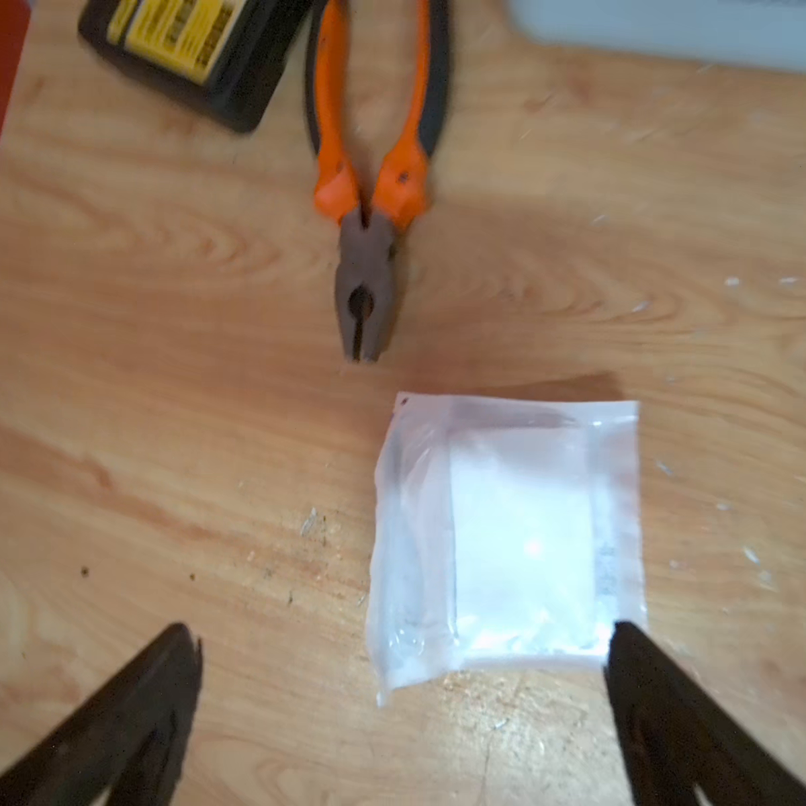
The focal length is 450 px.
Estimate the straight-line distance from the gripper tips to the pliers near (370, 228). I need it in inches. Estimated at 6 in.
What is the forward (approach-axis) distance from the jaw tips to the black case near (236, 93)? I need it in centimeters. 16 cm in the pointing direction.
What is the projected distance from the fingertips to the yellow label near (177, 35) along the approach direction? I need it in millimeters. 175 mm along the approach axis.
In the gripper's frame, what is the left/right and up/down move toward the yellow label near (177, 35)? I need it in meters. To center the yellow label near (177, 35) on the tool axis, the gripper moves 0.10 m to the left and 0.13 m up.
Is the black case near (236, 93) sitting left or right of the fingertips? Going by the photo, left.
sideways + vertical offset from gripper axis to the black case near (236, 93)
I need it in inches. To center the black case near (236, 93) on the tool axis, the gripper moves 3 in to the left and 4 in up.
